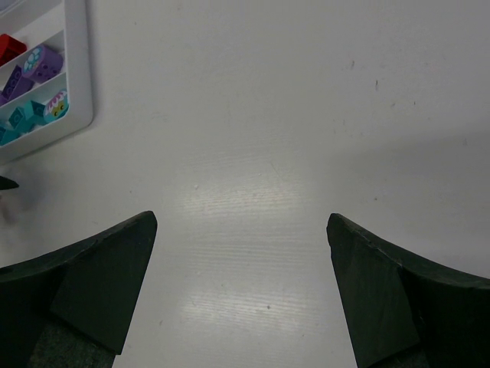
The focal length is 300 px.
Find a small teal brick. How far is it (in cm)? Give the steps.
Pixel: (33, 109)
Opposite edges: (33, 101), (35, 124)
Apparent span = √((35 − 33)² + (124 − 101)²) = 23 px
Physical span ≈ 3.7 cm
Depth = focal length × physical span ÷ apparent span = 300 × 3.7 ÷ 23 = 48.3 cm
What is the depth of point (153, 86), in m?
0.433
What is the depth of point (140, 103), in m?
0.438
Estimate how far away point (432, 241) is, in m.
0.278
